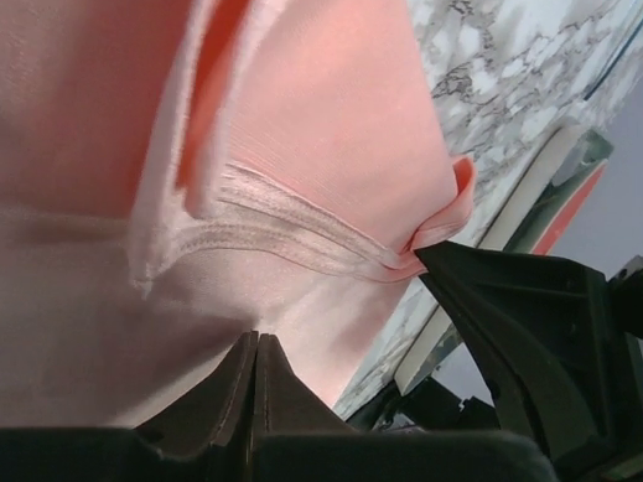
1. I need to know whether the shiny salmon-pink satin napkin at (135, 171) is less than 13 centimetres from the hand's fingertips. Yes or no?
Yes
